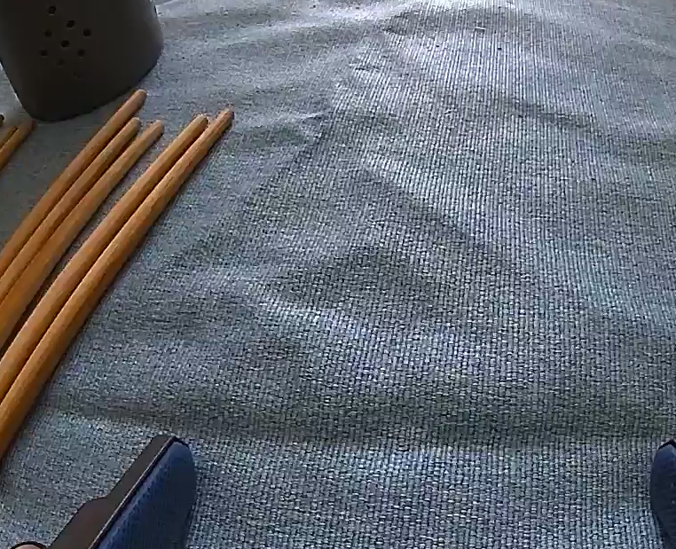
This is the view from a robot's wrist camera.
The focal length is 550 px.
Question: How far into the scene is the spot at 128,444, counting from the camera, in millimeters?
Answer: approximately 121 mm

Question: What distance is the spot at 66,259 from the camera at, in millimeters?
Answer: approximately 161 mm

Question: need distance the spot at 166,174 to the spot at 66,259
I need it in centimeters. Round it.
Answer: approximately 4 cm

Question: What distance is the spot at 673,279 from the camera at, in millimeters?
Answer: approximately 126 mm

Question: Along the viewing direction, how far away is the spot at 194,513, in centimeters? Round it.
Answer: approximately 11 cm

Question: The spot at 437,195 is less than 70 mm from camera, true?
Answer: no

